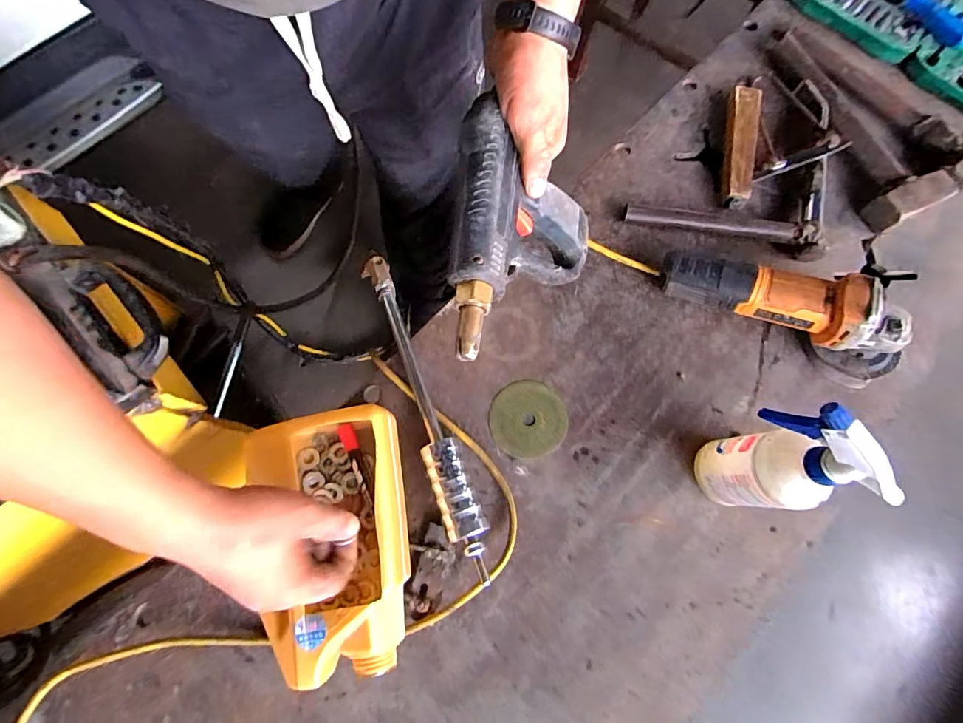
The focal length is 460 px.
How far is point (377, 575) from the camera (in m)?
0.42
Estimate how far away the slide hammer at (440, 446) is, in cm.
51.4
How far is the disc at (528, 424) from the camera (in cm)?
53.4
